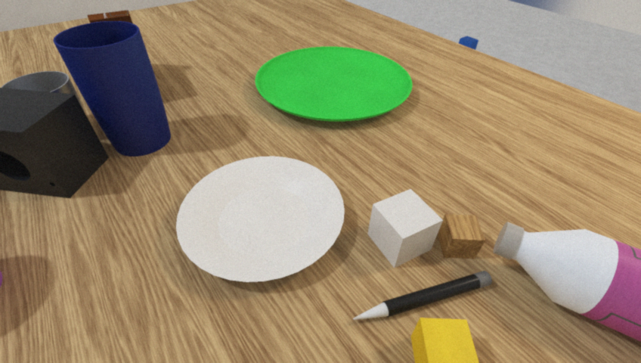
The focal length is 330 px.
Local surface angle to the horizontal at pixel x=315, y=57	23 degrees
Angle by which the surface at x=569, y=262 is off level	49 degrees
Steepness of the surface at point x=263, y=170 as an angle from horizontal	26 degrees
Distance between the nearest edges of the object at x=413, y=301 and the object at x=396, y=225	1.2 inches
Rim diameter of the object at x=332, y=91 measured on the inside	9.7 inches
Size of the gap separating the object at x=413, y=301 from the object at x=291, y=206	2.1 inches
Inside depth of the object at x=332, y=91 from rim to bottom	0.7 inches
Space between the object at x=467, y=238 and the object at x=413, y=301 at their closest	0.7 inches
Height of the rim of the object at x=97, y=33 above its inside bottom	5.1 inches
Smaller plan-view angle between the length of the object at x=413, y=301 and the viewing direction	72 degrees
